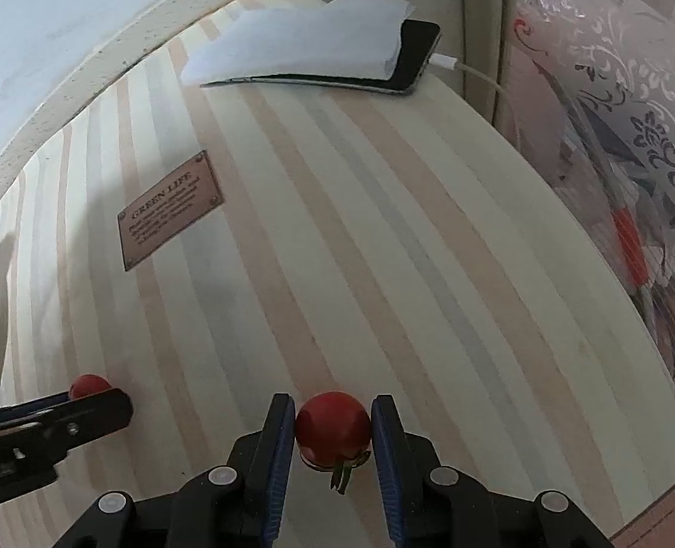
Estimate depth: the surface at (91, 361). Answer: Its depth is about 17.6 centimeters.
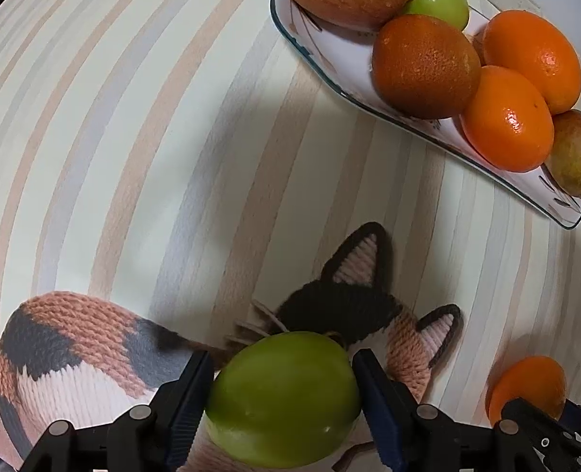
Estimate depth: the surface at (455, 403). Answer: Its depth is about 13.9 centimeters.
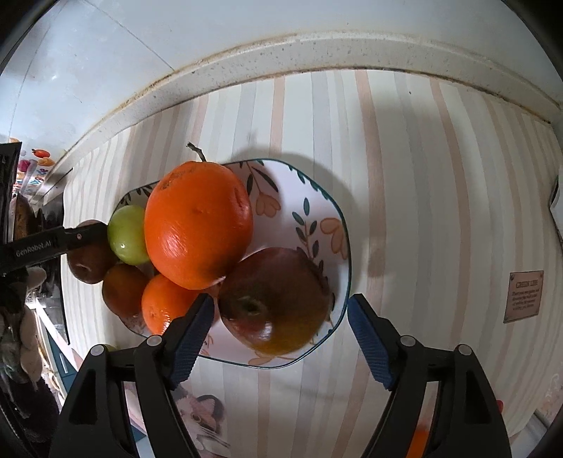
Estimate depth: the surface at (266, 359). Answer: Its depth is about 14.4 centimeters.
